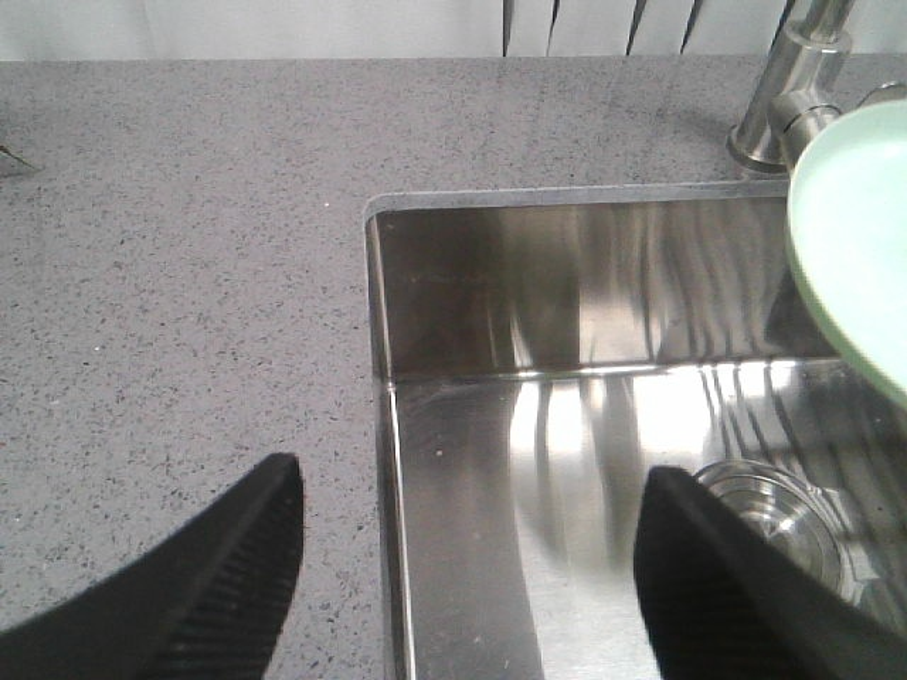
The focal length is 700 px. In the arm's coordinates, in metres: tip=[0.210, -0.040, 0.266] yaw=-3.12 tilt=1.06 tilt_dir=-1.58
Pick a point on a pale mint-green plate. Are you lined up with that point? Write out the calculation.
Pale mint-green plate: at (848, 183)
Spot straight below the gripper: below the image
Error right in the image ≈ 0.230 m
Error up in the image ≈ 0.231 m
Image right, in the arm's axes = (cos(yaw), sin(yaw)) = (cos(-3.12), sin(-3.12)) = (-1.000, -0.022)
Image up, in the arm's axes = (-sin(yaw), cos(yaw)) = (0.022, -1.000)
Move = error right · image right + error up · image up = 0.230 · (-1.000, -0.022) + 0.231 · (0.022, -1.000) = (-0.225, -0.236) m
Target = tip + move = (0.210, -0.040) + (-0.225, -0.236) = (-0.015, -0.276) m
Length of the move = √((-0.225)² + (-0.236)²) = 0.326 m
Lined up (within 0.02 m)? 0.326 ≥ 0.02, so no
